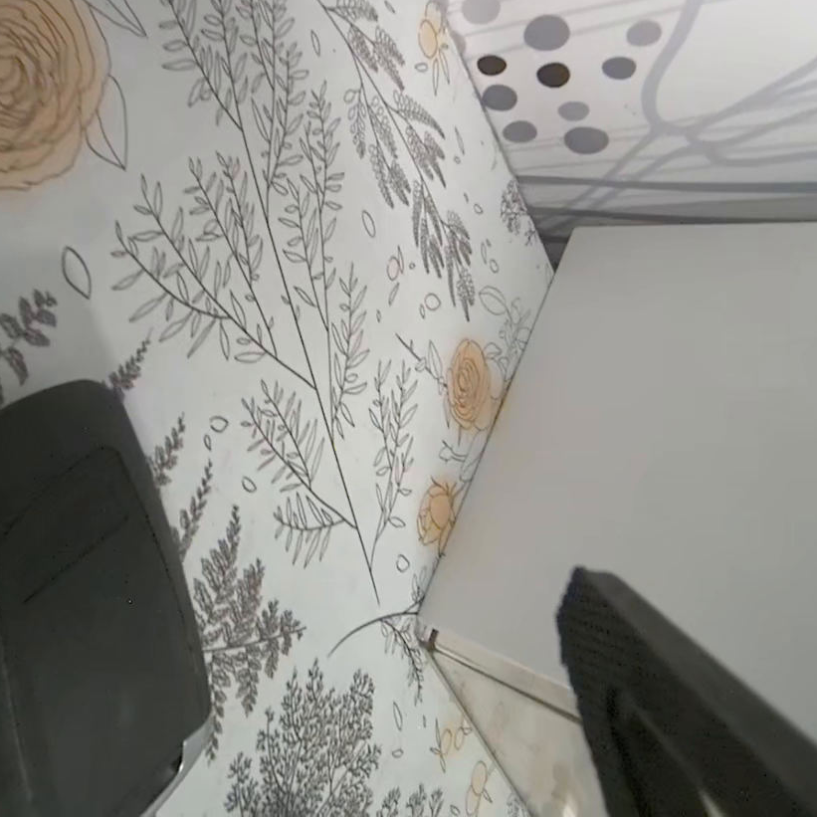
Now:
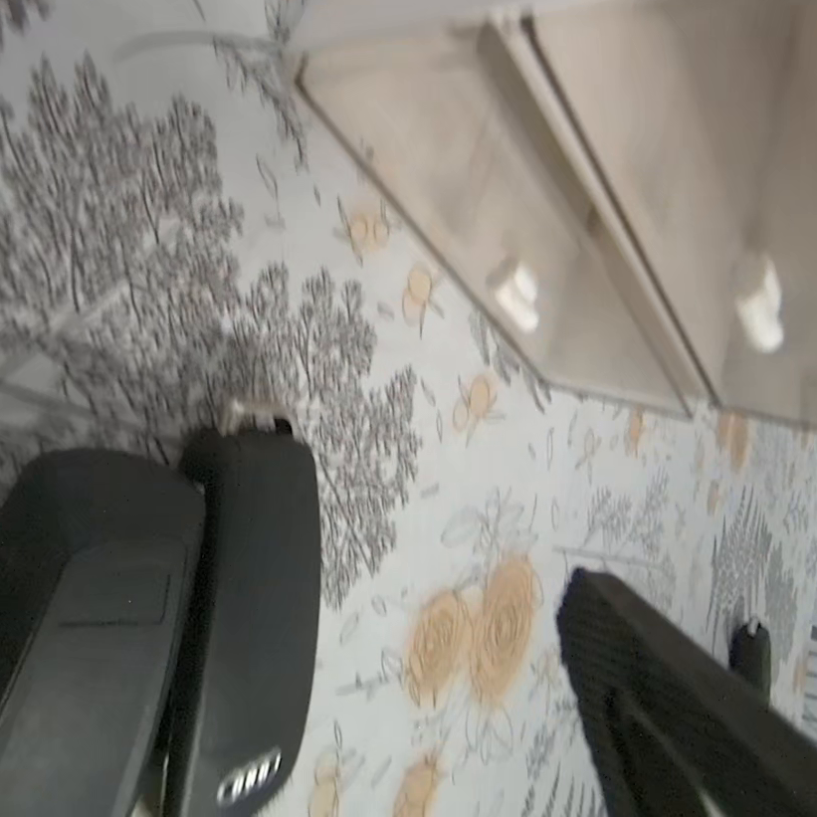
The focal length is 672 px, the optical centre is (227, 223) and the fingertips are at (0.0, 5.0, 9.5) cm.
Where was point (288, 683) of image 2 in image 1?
out of view
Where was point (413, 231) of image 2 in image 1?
[477, 733]
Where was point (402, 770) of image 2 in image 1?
out of view
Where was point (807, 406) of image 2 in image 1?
out of view
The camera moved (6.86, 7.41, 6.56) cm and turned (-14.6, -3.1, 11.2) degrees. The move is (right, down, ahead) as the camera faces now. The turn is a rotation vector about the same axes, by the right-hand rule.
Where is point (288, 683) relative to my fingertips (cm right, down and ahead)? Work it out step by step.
Match in image 1: out of view, so can't triangulate
Depth ≈ 11.9 cm
Right of the camera ≈ 1.1 cm
Down from the camera ≈ 7.6 cm
From the fingertips = (right, down, depth) − fingertips = (1.1, 7.6, 11.9) − (0.0, 5.0, 9.5) = (1.1, 2.6, 2.4) cm
Between the fingers? no
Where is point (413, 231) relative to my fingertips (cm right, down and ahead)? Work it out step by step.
Match in image 1: (477, 733)
Lens distortion: small, but non-square pixels can throw off triangulation
Depth ≈ 17.7 cm
Right of the camera = (x − centre x) × depth ÷ focal length = (413 − 227) × 17.7 ÷ 672 = 4.9 cm
Down from the camera = (y − centre y) × depth ÷ focal length = (231 − 223) × 17.7 ÷ 672 = 0.2 cm
From the fingertips = (right, down, depth) − fingertips = (4.9, 0.2, 17.7) − (0.0, 5.0, 9.5) = (4.9, -4.8, 8.2) cm
Between the fingers? no
